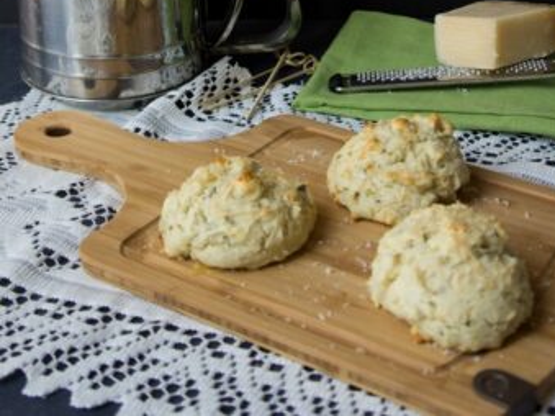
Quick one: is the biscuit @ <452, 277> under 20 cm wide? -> yes
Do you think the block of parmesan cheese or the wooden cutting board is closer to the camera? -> the wooden cutting board
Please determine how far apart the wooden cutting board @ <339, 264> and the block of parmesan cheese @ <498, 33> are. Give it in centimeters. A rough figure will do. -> 23 cm
